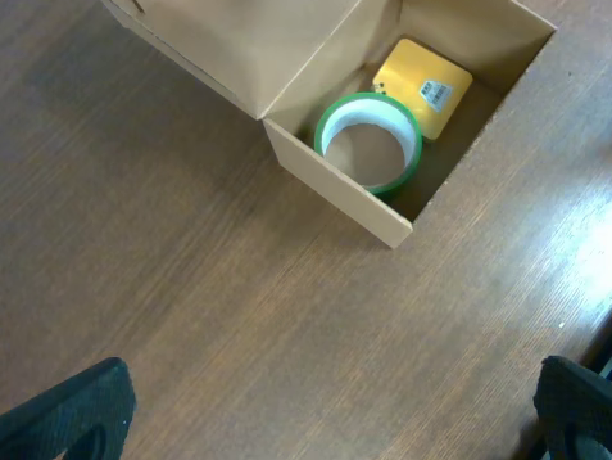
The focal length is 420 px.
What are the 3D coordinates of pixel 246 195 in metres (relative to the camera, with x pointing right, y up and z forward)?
(-0.055, 0.032, 0.397)

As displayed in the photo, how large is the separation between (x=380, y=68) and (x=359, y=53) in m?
0.024

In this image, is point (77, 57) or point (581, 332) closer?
point (581, 332)

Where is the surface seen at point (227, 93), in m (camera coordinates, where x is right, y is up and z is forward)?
(-0.056, 0.100, 0.309)

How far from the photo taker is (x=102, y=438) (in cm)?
8.7

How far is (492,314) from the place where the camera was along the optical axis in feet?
1.177

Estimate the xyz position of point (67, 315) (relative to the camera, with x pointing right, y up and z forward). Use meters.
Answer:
(-0.215, -0.077, 0.393)

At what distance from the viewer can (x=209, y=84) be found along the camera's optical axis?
313 mm

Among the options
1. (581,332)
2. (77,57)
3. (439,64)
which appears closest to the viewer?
(581,332)

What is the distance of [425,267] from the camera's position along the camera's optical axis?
0.371 m

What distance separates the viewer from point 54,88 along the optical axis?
0.434 metres

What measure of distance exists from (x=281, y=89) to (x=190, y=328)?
0.221 m

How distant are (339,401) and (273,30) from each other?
1.004ft

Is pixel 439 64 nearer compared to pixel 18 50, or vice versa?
pixel 439 64

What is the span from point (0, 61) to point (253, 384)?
0.410m

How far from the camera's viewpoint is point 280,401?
0.363 metres

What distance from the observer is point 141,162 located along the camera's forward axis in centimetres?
41.3

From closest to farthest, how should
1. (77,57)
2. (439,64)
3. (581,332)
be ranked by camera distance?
(581,332), (439,64), (77,57)

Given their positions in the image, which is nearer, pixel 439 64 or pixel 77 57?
pixel 439 64

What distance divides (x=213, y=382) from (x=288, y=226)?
0.152 m

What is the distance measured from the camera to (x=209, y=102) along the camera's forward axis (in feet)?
1.368

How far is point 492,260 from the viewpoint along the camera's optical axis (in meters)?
0.367

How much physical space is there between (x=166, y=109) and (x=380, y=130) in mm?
211
